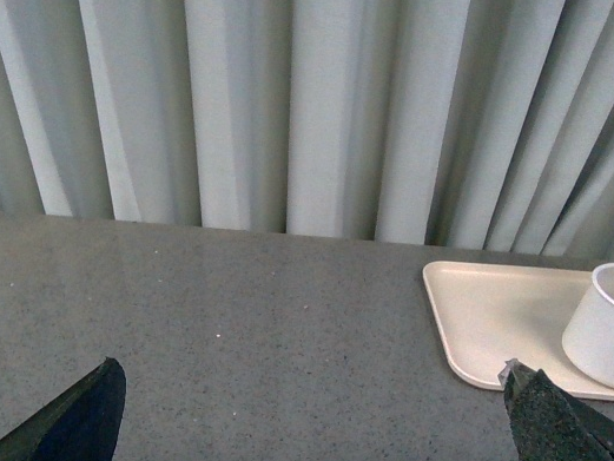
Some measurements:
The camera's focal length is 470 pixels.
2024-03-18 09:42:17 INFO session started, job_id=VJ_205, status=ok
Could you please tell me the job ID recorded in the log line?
The job ID is VJ_205.
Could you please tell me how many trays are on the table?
One tray
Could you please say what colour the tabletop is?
The tabletop is dark grey.
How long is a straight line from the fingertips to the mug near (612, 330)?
Approximately 16.5 in
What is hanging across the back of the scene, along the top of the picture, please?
A curtain
